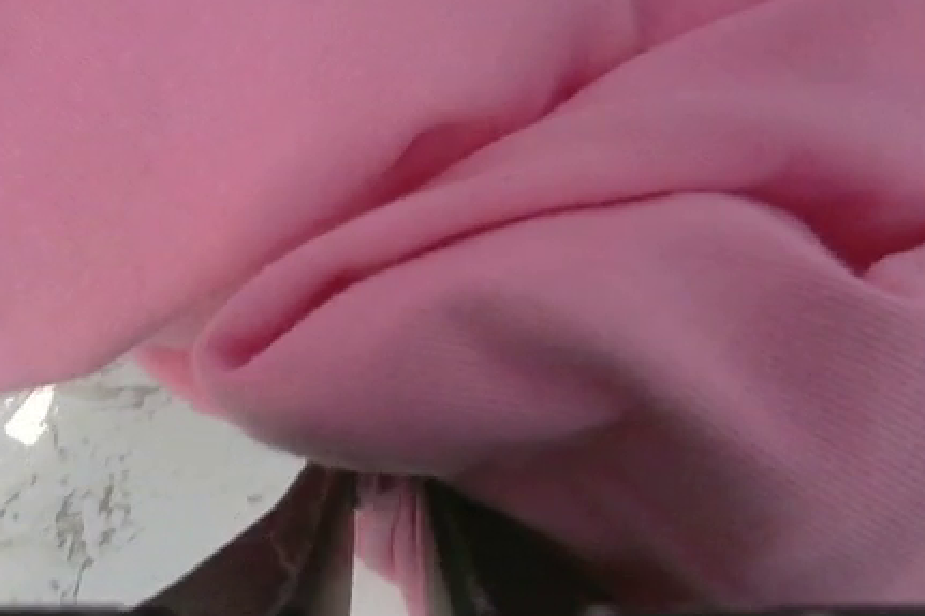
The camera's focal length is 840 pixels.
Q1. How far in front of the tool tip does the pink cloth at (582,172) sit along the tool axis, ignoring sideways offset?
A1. 0.008m

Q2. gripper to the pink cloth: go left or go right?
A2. Right

